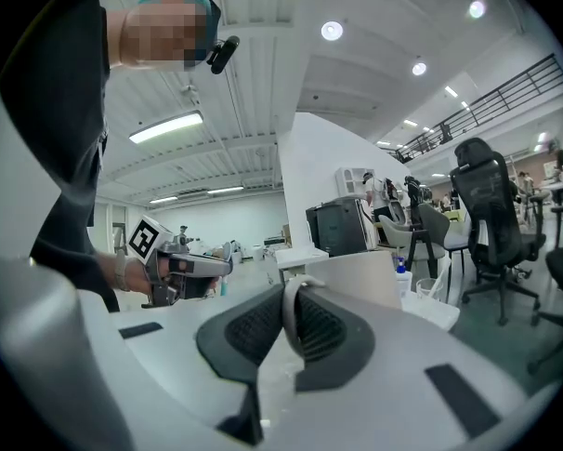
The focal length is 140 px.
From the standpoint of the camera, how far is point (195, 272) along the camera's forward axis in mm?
214

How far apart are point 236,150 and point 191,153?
3.054ft

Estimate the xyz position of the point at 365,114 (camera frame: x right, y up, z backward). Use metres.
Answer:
(3.640, 4.828, -4.463)

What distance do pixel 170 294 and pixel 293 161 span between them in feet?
7.412

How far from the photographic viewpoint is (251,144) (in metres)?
2.418

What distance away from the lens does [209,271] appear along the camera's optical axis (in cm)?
22.5

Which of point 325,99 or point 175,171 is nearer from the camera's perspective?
point 175,171

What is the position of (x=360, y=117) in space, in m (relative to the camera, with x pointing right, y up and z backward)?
(3.505, 4.799, -4.672)

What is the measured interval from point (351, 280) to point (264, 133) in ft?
9.698

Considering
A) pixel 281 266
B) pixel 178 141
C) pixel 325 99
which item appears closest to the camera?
pixel 281 266

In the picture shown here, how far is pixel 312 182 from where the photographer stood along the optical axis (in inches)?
112.04

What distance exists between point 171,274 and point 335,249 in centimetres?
166.7

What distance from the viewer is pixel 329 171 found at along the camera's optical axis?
2896 mm

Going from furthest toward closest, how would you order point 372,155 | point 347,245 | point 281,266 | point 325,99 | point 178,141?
point 325,99 > point 372,155 > point 178,141 > point 347,245 > point 281,266

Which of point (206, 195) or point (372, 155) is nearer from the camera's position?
point (372, 155)

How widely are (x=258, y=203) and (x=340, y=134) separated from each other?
10.767 feet

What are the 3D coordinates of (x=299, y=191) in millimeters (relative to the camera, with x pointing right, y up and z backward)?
(278, 531, -2103)

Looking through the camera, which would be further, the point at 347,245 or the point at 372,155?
the point at 372,155

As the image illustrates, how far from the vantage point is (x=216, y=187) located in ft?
13.459

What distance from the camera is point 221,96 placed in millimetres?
1363

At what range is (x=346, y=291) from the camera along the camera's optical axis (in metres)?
0.093

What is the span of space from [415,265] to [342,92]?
5.542 meters

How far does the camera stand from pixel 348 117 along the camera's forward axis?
476.8cm
